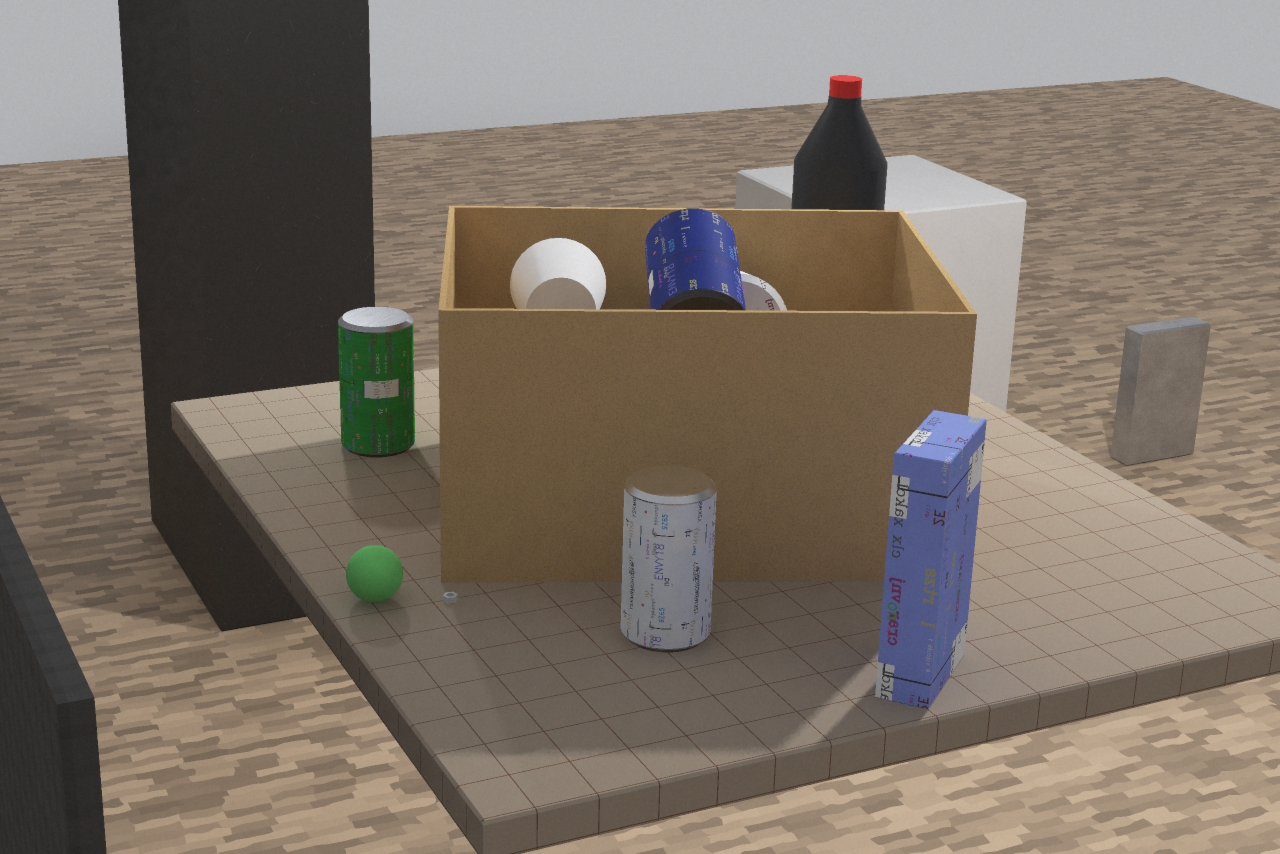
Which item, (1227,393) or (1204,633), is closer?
(1204,633)

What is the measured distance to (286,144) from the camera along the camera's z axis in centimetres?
291.7

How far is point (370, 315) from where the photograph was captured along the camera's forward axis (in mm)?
1774

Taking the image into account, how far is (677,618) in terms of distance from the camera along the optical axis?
1.438 meters

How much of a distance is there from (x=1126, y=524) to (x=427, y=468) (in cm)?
60.3

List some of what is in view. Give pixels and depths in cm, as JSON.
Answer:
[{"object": "can", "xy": [668, 558], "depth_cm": 142.1}, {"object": "cup", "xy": [558, 277], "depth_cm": 162.2}]

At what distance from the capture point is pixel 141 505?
359.0 centimetres

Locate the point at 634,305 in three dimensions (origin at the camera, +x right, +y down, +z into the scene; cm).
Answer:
(-0.5, -10.8, 179.0)

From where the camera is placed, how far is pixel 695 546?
1.423 m

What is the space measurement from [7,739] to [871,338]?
0.672 meters

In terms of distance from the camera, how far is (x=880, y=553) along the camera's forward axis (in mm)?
1565

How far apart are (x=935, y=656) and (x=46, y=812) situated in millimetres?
588

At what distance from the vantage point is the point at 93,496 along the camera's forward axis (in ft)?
11.883

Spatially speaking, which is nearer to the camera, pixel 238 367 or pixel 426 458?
pixel 426 458

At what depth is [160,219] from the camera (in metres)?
3.131

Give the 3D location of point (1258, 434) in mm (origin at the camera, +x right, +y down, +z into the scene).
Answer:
(1255, 15, 4080)

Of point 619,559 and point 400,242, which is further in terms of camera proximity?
point 400,242

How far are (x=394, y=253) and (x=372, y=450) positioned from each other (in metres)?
3.412
